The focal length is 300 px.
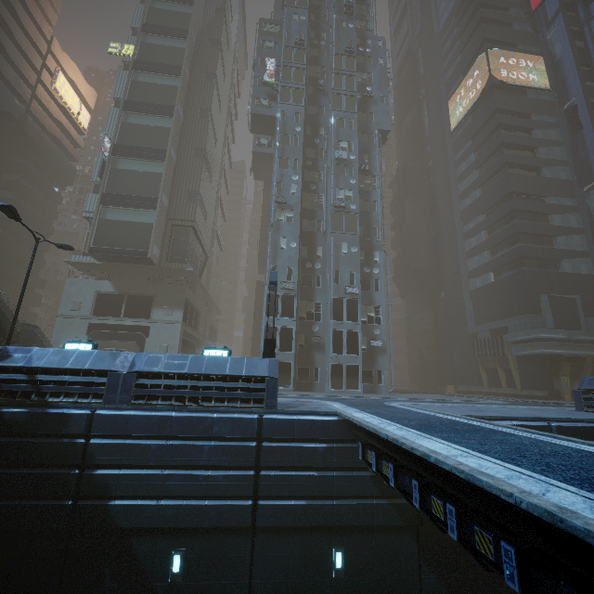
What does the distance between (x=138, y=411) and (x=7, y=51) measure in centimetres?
5599

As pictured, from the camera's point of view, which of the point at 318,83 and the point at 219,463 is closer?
the point at 219,463

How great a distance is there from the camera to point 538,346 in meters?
28.6

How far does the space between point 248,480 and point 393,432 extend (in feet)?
19.3

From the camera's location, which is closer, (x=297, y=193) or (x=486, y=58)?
(x=297, y=193)

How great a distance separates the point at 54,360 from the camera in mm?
11500

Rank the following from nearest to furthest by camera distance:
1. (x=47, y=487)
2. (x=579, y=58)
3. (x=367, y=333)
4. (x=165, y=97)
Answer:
(x=47, y=487) → (x=367, y=333) → (x=165, y=97) → (x=579, y=58)

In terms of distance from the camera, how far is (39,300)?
1880 inches

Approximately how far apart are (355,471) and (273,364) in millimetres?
5133

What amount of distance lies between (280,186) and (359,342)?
57.0ft

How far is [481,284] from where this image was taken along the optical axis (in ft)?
125

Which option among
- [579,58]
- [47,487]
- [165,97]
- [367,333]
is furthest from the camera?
[579,58]

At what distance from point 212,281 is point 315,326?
24.0 meters

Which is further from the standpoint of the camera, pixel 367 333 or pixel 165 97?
pixel 165 97

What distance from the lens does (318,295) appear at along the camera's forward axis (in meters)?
29.0

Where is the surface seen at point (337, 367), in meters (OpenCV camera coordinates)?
(3.55, 6.16, 26.12)

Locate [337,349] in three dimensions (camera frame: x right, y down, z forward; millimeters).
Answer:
(3607, 4684, 26531)

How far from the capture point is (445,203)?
44.1m

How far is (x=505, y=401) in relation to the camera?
79.8ft

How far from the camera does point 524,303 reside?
31.5 metres

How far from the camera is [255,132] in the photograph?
36344mm

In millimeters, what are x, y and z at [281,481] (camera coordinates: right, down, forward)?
(-551, 6625, 10680)

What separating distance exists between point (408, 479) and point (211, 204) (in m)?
41.4
